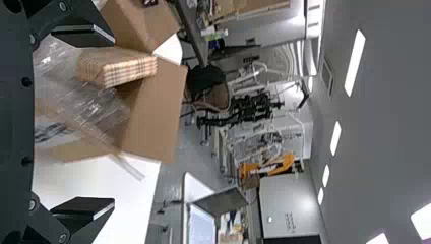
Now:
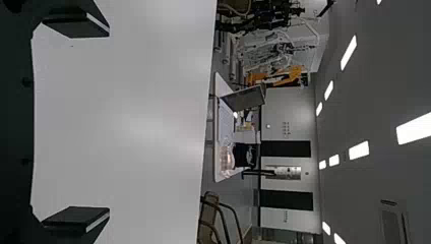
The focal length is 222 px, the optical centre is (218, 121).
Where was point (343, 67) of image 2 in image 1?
[333, 153]
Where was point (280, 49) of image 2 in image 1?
[267, 139]
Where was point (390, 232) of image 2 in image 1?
out of view
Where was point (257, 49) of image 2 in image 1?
[246, 140]
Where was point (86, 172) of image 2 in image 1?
out of view
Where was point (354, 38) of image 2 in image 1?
[337, 123]
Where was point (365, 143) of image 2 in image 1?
[382, 236]
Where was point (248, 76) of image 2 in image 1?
[241, 167]
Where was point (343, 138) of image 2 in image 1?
[354, 231]
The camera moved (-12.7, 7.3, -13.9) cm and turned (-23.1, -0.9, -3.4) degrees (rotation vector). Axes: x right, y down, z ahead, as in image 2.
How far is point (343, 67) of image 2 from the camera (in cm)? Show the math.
Same point in image 1: (333, 153)
Lens distortion: small
With the camera's turn undone = (333, 153) rotated by (23.1, 0.9, 3.4) degrees = (340, 69)
Parallax in x = 340 - 343 = -3 px, too small to triangulate
Estimated depth ≈ 544.6 cm
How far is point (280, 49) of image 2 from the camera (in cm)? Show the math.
Same point in image 1: (267, 139)
Lens distortion: small
With the camera's turn undone = (267, 139) rotated by (23.1, 0.9, 3.4) degrees = (275, 50)
Parallax in x = 275 - 280 = -5 px, too small to triangulate
Estimated depth ≈ 438.1 cm
